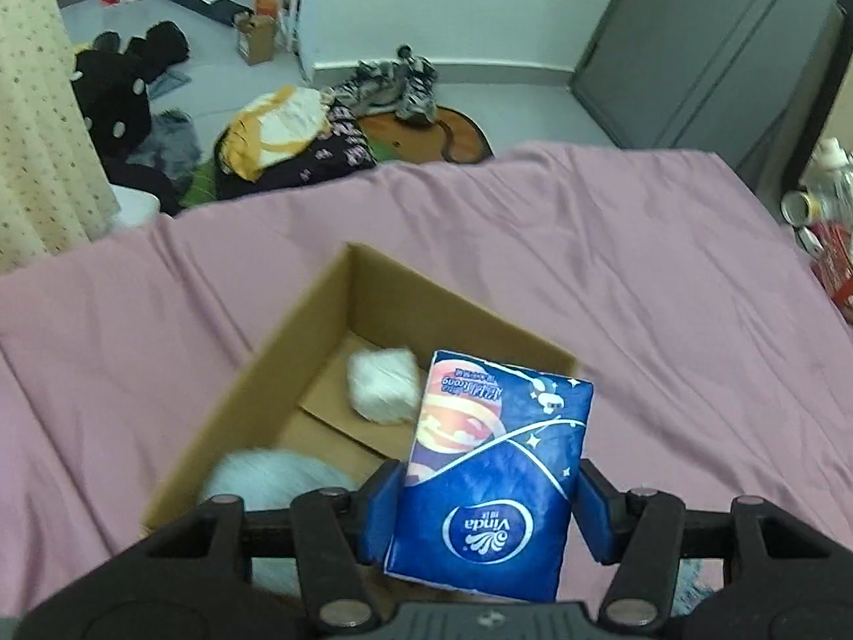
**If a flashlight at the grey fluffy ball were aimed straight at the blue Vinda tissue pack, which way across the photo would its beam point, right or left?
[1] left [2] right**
[2] right

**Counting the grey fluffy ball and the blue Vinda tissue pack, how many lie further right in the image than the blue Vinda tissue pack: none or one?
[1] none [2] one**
[1] none

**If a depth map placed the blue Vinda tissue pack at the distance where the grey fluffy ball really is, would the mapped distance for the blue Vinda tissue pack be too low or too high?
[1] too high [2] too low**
[1] too high

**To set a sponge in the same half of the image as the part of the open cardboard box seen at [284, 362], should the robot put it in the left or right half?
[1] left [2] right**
[1] left

